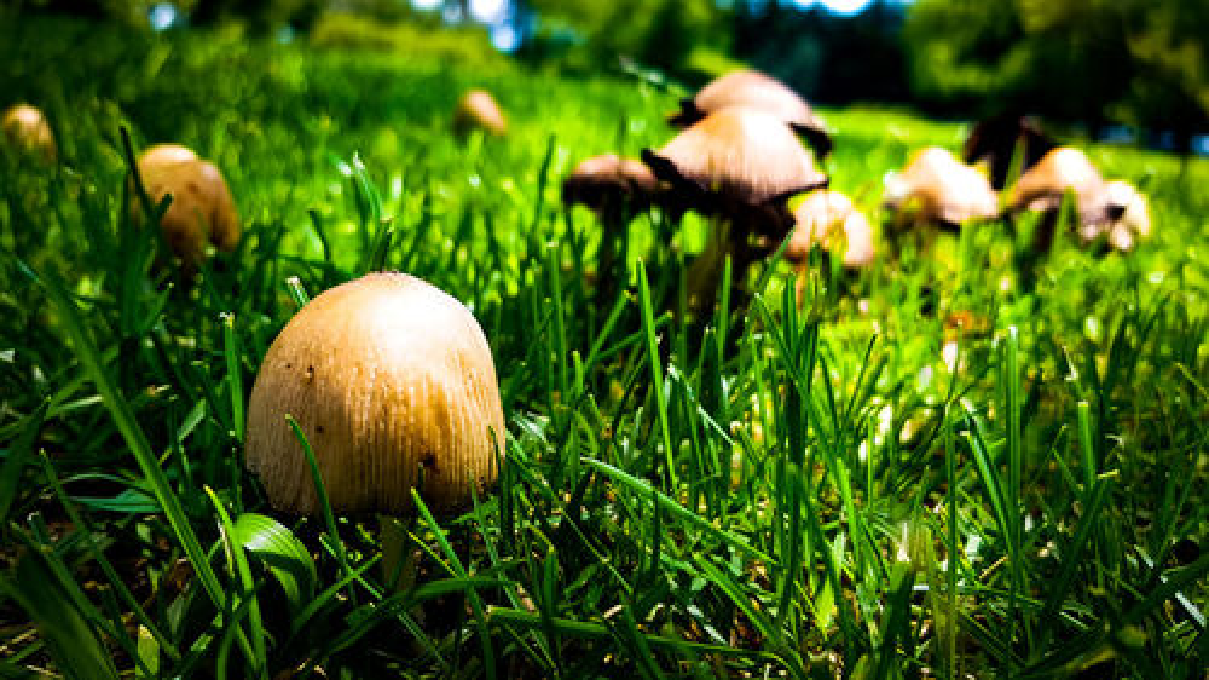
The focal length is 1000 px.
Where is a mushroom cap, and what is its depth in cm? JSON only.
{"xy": [378, 400], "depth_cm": 14.4}
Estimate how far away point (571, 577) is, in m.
0.164
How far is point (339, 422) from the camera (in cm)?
14.3
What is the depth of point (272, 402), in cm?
14.7
